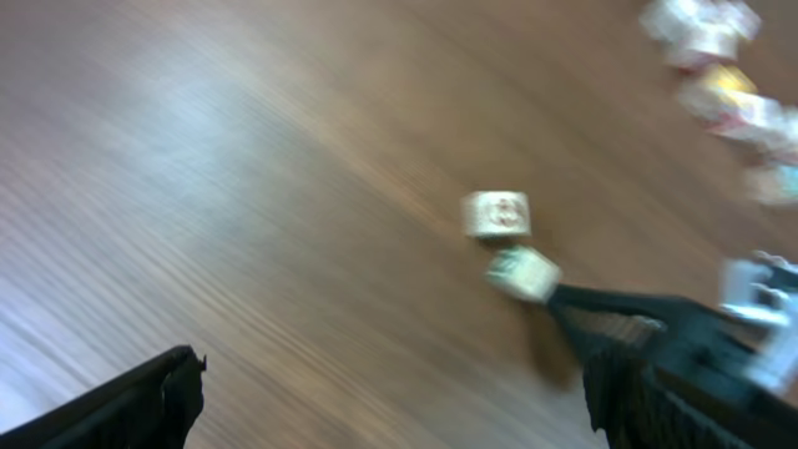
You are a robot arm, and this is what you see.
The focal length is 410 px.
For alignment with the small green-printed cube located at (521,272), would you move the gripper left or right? right
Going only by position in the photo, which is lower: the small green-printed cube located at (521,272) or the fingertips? the fingertips
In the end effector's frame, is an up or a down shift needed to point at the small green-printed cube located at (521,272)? down
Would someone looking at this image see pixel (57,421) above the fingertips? no
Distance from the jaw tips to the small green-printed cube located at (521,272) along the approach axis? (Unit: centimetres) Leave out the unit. 17.5
